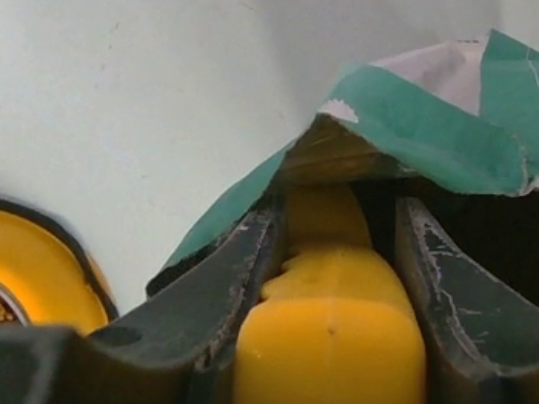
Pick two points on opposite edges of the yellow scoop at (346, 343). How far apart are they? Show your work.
True size ≈ 2.3 cm
Endpoints: (236, 343), (422, 343)
Size in the image = 422 - 236 = 186 px
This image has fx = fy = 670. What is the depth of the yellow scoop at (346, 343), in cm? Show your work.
Distance = focal length * true size / size in the image = 670 * 2.3 / 186 = 8.3 cm
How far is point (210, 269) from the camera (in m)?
0.101
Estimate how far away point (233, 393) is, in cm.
7.4
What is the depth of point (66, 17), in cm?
47.4
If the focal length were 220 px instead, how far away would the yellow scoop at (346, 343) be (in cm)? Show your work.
Distance = focal length * true size / size in the image = 220 * 2.3 / 186 = 2.7 cm
